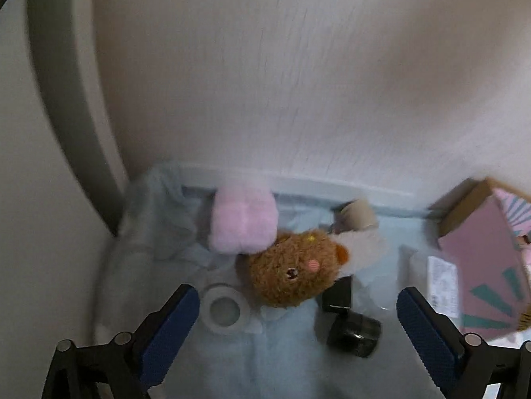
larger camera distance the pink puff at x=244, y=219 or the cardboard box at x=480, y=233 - The cardboard box.
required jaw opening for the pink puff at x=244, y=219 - 0.052 metres.
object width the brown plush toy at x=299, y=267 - 0.064 metres.
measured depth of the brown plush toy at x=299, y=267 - 0.165 metres.
